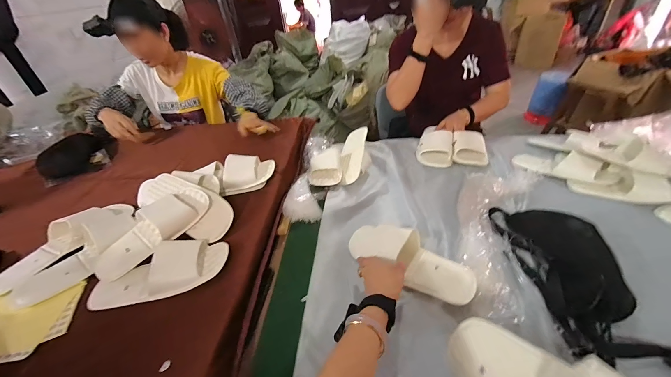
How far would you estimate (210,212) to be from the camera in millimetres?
596

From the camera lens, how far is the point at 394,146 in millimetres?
1008

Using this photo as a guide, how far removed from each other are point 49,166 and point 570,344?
1.367 metres

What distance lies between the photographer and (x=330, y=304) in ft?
1.861

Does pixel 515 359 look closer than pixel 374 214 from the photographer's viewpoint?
Yes

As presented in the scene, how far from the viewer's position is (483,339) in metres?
0.403

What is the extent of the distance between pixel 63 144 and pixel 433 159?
3.872 ft

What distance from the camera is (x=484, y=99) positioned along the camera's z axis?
111.7 cm

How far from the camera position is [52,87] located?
1.883m

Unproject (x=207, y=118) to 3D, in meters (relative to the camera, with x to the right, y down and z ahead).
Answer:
(-0.549, -0.298, 1.213)

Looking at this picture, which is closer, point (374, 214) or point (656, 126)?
point (374, 214)

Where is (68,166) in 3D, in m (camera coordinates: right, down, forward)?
(-0.843, -0.068, 0.895)

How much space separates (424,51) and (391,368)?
93.0 centimetres

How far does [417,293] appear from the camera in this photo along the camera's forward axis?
0.555 meters

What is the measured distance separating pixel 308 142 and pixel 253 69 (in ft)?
5.024

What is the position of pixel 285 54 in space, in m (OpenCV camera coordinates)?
(-0.442, -1.188, 2.513)

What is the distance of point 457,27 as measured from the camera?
3.358 ft

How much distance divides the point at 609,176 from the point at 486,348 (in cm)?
69.5

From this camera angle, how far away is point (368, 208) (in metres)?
0.766

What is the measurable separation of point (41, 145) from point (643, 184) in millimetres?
1887

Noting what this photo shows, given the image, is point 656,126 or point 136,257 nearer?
point 136,257

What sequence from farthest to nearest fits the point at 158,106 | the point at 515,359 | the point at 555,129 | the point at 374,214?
1. the point at 555,129
2. the point at 158,106
3. the point at 374,214
4. the point at 515,359

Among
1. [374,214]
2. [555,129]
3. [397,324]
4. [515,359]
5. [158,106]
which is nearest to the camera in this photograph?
[515,359]
